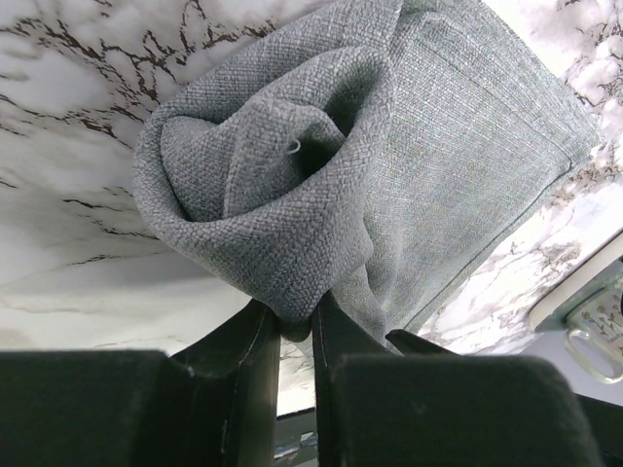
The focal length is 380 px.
Looking at pixel column 509, row 201 and pixel column 148, row 322, what sits nearer the lens is pixel column 148, row 322.
Comparing how far pixel column 260, row 442 and pixel column 285, row 409 are from the camera, the nearer is pixel column 260, row 442.
The z-distance from the camera to pixel column 318, row 346 is 82 mm.
Between pixel column 328, row 324 and pixel column 496, row 247, the more distant from the lens is pixel column 496, row 247.
